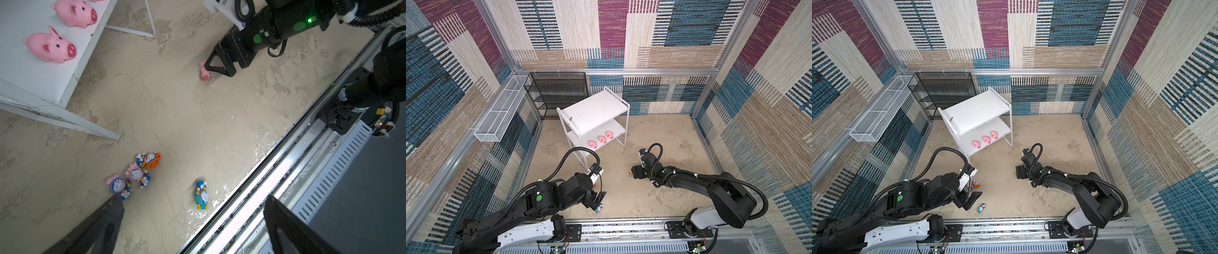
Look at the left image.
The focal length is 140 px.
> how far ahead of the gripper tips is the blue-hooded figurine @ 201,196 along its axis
about 12.8 cm
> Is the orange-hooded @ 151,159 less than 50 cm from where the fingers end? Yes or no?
yes
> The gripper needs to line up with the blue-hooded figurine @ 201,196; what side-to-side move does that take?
1.6 cm right
